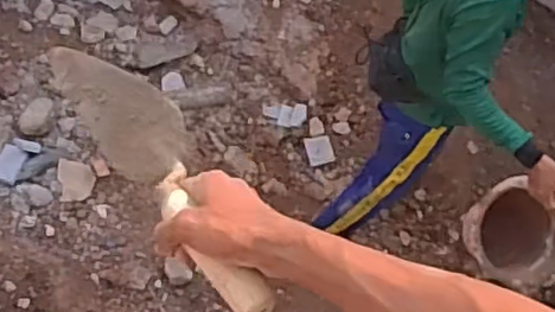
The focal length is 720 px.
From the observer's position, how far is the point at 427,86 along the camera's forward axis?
1.782 metres

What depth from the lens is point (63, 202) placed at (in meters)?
2.577

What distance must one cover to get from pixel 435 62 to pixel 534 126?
1156 mm

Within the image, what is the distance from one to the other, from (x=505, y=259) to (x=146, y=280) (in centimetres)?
115.7

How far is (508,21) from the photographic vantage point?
1.585 meters

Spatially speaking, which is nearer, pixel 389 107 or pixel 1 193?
pixel 389 107

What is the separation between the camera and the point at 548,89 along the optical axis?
277.9 cm

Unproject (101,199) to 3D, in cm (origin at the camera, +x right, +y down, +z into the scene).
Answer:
(-64.9, 16.2, 262.1)

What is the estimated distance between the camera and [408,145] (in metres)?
2.047

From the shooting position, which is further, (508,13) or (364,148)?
(364,148)

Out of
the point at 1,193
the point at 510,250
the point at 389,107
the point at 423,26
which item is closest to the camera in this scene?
the point at 423,26

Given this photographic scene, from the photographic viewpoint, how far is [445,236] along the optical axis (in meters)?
2.682

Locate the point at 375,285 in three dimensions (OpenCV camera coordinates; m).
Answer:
(0.062, 0.081, 0.456)

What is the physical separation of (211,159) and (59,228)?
62.1cm

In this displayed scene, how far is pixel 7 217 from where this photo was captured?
2483mm

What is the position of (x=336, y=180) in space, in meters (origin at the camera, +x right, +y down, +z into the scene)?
(0.225, 0.096, 2.769)

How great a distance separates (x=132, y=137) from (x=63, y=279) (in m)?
1.805

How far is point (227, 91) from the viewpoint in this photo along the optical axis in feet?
9.723

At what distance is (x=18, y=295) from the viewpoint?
224.7 cm

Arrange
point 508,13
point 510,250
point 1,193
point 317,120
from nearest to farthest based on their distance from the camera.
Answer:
point 508,13 → point 510,250 → point 1,193 → point 317,120

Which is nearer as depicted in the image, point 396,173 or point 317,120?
point 396,173

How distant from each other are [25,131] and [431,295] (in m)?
2.527

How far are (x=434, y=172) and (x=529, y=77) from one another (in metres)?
0.530
